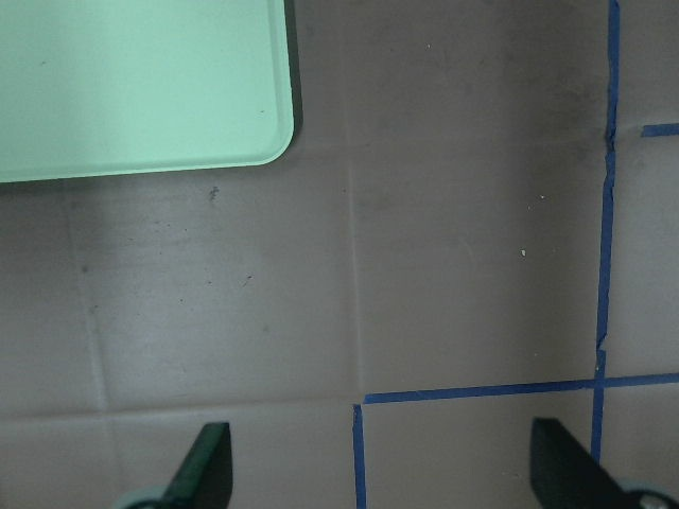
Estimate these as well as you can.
Q1. Tell me the distance between the camera and point <62, 62>. In meters, please.
A1. 0.41 m

Q2. farther from camera: point <555, 428> than point <630, 130>?
A2. nope

Q3. So is point <33, 257> further from the camera than 0.9 m, would you say?
A3. nope

